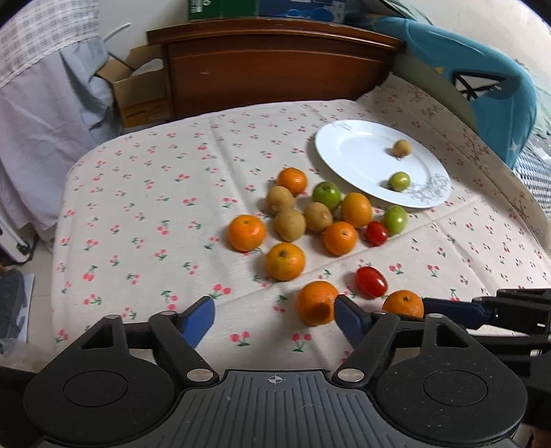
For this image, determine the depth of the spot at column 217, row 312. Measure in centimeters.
~18.8 cm

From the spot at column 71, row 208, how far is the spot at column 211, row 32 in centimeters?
~33.6 cm

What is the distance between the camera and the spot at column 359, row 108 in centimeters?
~45.1 cm

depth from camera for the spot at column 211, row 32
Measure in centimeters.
~30.7 cm

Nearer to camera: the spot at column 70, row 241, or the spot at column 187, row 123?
The spot at column 70, row 241

